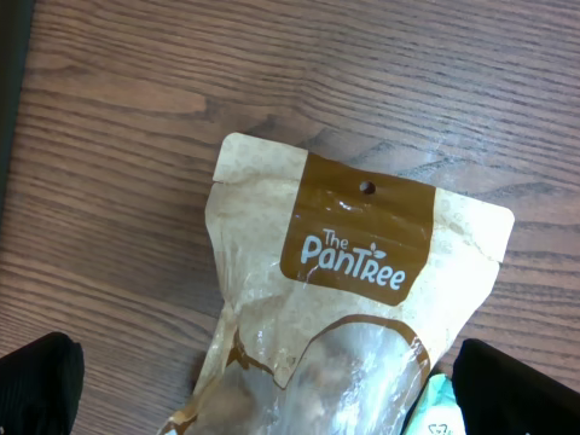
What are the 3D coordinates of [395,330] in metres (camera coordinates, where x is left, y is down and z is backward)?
(-0.053, 0.057, -0.201)

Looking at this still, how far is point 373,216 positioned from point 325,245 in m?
0.028

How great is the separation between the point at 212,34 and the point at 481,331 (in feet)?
0.712

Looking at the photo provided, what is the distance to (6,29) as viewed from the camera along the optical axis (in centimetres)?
19.4

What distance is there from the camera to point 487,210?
0.208 metres

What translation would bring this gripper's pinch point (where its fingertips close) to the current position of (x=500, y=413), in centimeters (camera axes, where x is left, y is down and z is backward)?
(-5.0, 0.6, 1.3)

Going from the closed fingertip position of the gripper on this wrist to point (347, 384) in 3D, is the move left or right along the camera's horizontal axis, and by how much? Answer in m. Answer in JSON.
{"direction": "right", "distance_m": 0.036}

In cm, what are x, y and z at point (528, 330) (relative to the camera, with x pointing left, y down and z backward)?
(-12.7, 6.0, -21.6)

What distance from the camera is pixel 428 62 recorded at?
20.4 centimetres

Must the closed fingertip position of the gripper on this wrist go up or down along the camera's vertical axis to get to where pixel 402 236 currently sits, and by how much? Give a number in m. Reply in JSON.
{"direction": "up", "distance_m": 0.025}

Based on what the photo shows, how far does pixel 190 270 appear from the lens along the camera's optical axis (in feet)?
0.745

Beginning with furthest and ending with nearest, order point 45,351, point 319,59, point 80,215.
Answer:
point 80,215 → point 319,59 → point 45,351

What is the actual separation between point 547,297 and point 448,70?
0.423 ft

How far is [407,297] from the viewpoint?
196mm

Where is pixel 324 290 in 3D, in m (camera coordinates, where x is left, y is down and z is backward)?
(-0.016, 0.034, -0.183)

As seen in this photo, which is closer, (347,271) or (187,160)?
(347,271)

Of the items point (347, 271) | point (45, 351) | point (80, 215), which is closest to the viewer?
point (45, 351)

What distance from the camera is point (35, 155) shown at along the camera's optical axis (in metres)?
0.225

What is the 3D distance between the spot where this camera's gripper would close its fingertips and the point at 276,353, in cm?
9.2

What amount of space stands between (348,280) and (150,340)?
0.131m

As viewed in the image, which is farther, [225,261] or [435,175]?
[435,175]

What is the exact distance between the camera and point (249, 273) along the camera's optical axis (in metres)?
0.184

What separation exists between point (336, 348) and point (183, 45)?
0.179 m

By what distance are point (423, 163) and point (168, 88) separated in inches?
5.67

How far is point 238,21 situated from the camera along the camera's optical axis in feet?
0.682

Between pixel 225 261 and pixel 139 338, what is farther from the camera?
pixel 139 338

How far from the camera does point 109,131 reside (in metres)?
0.220
